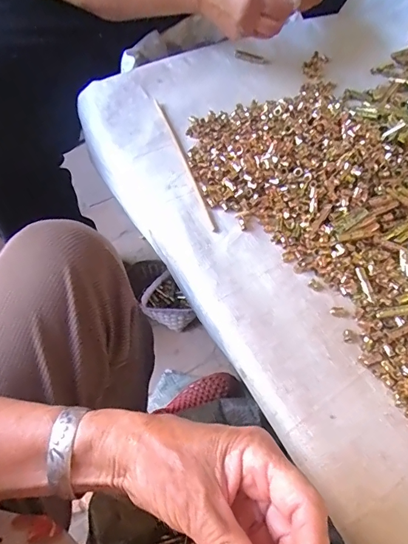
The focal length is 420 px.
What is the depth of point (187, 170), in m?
0.491
